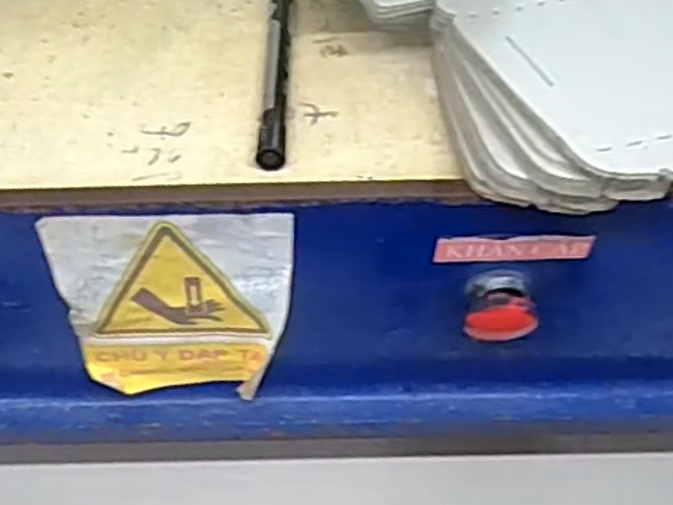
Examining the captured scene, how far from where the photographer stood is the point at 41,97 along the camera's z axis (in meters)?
0.46

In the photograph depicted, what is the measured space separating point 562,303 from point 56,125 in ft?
1.00

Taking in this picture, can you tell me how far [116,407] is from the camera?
547mm

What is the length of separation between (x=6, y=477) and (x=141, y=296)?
0.857ft

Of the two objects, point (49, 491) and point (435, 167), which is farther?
point (49, 491)

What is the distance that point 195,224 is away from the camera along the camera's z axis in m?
0.42

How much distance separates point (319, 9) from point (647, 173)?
0.781ft

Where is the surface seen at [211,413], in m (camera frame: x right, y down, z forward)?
(-0.083, 0.107, 0.546)

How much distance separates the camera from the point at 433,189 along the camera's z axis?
412mm

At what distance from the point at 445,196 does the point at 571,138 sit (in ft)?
0.22

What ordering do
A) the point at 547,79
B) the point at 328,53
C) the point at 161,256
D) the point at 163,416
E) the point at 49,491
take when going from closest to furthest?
1. the point at 547,79
2. the point at 161,256
3. the point at 328,53
4. the point at 163,416
5. the point at 49,491

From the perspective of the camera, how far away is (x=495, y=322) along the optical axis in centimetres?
45.6

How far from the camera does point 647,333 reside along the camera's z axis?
1.708 feet

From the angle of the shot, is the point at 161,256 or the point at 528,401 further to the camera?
the point at 528,401

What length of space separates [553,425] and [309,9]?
12.23 inches

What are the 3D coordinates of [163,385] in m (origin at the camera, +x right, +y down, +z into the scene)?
(-0.112, 0.086, 0.528)

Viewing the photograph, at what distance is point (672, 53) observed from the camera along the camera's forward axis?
0.42m

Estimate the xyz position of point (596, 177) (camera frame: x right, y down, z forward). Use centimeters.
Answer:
(11.1, -3.2, 36.9)

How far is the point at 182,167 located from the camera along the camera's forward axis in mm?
433

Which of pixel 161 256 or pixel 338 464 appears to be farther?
pixel 338 464

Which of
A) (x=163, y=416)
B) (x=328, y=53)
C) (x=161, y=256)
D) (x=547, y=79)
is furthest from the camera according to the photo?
(x=163, y=416)

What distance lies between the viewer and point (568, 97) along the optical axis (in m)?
0.39

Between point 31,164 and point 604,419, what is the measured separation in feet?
1.30
